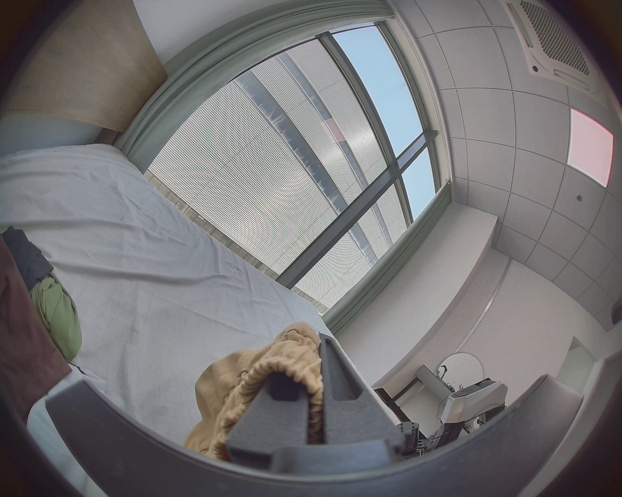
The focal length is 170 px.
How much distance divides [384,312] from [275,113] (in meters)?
2.279

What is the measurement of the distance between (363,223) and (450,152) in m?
1.642

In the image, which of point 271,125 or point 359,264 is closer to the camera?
point 271,125

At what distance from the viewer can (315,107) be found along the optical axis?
1.039 m

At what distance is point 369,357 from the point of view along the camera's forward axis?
65.42 inches

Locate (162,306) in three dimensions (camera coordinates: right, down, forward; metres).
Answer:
(-0.368, 0.144, 0.318)

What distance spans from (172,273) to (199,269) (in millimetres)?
152

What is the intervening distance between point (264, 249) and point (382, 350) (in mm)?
1687

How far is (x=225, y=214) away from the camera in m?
1.075

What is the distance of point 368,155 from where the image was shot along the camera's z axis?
4.763 feet

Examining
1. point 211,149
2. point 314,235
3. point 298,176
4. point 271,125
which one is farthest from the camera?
point 314,235

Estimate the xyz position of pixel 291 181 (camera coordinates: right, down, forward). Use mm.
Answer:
(-146, -511, 1210)

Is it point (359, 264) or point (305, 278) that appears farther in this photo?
point (359, 264)

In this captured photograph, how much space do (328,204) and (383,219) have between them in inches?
29.60

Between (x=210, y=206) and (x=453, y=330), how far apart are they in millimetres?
3249

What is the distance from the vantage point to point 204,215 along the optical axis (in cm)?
100.4

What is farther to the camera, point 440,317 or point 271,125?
point 440,317

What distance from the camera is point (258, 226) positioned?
123.5 cm

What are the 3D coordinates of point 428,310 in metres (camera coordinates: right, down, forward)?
(1.363, 0.720, 1.631)

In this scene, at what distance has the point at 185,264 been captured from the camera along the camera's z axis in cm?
53.1

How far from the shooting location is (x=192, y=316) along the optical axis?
0.387m

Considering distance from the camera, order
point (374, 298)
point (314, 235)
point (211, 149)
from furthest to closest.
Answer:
point (374, 298) > point (314, 235) > point (211, 149)

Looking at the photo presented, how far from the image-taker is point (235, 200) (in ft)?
3.525
